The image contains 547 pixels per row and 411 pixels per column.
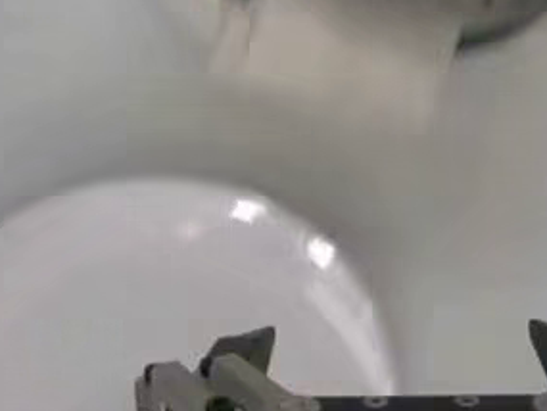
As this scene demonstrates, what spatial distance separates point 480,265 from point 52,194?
0.305 metres

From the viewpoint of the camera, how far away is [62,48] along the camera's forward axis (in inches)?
16.19

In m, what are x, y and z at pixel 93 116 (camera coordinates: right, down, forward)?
(-0.110, -0.056, 0.416)

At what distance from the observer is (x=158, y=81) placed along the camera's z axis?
1.389ft

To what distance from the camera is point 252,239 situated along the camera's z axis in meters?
0.421

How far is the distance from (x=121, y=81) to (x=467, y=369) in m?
0.325

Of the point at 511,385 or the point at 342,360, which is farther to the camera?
the point at 511,385

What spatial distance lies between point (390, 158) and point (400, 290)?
0.322 feet

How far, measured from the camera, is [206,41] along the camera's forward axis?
0.428 meters

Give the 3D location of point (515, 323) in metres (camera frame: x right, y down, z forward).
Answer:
(0.193, 0.095, 0.484)

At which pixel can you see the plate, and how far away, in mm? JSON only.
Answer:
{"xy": [48, 327], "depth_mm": 409}

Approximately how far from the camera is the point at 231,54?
298mm

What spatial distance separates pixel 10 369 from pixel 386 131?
0.286 meters

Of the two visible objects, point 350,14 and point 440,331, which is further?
point 440,331

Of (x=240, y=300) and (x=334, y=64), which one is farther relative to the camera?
(x=240, y=300)

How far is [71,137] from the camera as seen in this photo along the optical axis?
1.359 ft

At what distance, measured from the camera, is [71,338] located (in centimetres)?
41.3

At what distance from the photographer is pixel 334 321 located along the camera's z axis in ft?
1.425
